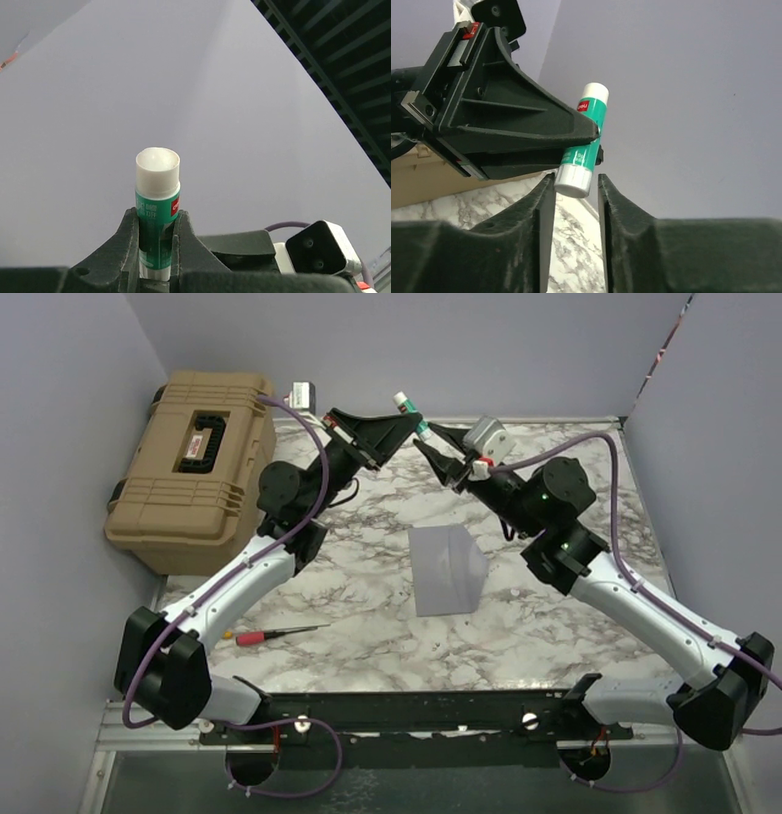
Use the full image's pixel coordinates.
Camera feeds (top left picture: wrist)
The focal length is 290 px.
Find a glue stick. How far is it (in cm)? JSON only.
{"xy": [157, 176], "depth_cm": 11.4}
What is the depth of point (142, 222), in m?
0.13
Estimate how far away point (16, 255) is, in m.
0.74
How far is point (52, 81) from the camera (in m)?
0.72
